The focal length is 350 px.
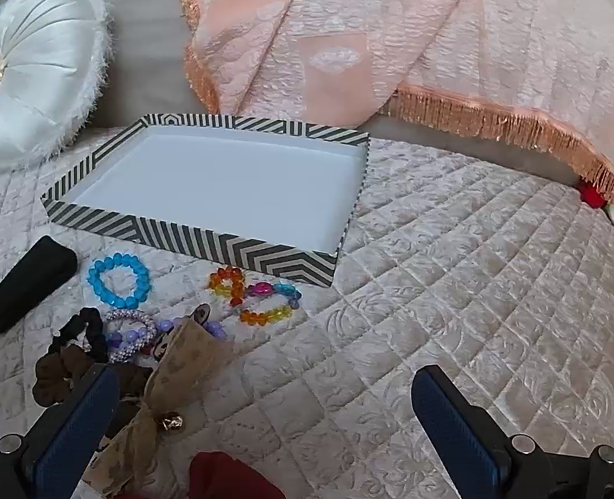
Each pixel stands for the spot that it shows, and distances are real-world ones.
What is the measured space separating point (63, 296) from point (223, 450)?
0.654 ft

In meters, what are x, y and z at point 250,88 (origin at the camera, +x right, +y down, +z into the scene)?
(-0.078, -0.242, 0.487)

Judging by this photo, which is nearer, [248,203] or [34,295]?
[34,295]

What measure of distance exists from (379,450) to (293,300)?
0.126 metres

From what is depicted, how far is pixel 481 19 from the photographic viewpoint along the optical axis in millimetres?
357

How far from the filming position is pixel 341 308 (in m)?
0.265

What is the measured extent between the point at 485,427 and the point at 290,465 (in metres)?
0.140

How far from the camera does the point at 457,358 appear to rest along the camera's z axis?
233 mm

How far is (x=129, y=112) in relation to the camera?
57.2 centimetres

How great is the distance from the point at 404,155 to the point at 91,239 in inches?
15.79

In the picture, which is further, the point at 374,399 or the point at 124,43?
the point at 124,43

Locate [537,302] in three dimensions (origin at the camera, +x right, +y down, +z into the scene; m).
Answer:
(0.216, 0.045, 0.275)

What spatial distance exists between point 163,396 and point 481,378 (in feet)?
0.693

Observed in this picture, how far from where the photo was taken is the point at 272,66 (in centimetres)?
46.4

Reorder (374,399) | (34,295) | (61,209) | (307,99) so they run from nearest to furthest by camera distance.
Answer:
1. (374,399)
2. (34,295)
3. (61,209)
4. (307,99)

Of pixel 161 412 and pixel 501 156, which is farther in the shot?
pixel 501 156

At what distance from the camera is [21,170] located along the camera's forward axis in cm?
43.8

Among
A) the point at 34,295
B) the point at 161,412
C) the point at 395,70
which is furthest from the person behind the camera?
the point at 395,70

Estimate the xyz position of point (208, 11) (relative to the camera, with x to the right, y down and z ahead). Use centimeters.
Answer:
(-13.0, -35.2, 41.7)

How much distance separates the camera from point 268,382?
0.215m

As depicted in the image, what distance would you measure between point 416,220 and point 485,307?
0.121 meters

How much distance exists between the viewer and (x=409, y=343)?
242 mm

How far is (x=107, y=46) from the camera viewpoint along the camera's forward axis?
0.437 meters
